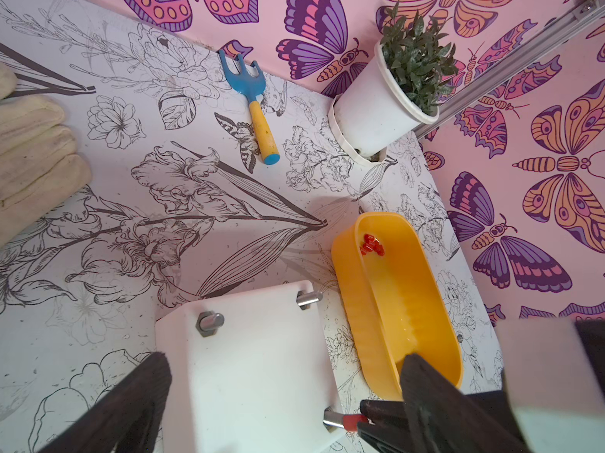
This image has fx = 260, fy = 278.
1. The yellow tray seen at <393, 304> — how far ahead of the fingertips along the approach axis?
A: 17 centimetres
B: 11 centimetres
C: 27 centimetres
C: 27 centimetres
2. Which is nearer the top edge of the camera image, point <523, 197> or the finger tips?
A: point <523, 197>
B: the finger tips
A: point <523, 197>
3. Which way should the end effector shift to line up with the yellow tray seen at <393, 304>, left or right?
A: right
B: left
A: right
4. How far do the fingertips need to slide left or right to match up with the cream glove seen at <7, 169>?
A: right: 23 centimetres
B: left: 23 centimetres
B: left: 23 centimetres
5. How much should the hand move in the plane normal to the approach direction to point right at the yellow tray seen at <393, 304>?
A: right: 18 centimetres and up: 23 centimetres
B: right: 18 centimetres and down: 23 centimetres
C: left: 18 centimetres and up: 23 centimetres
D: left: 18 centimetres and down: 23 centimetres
B: right: 18 centimetres and down: 23 centimetres
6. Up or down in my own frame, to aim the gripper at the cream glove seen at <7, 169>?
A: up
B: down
A: up
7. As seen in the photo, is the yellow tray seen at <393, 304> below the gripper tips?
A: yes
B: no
B: no
